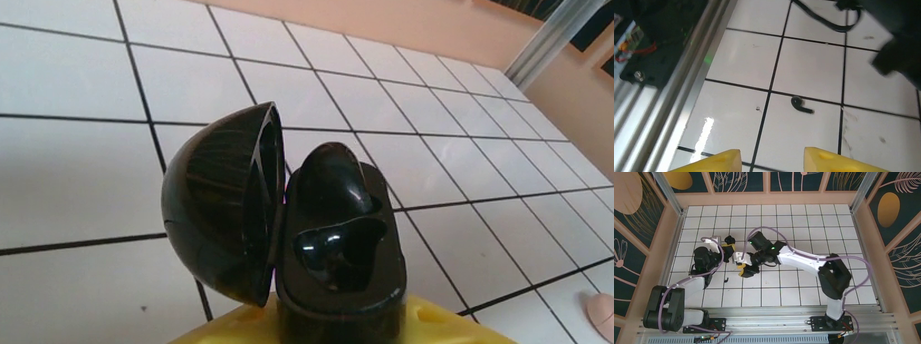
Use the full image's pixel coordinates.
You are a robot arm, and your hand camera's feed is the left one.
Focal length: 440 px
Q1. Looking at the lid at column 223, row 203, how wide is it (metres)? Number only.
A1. 0.020

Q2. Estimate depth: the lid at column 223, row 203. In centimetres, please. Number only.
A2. 6.3

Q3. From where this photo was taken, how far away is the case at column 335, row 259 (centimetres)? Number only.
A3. 7.1

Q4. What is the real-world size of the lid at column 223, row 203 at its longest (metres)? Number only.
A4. 0.031

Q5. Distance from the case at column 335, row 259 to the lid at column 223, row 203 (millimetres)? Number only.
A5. 20

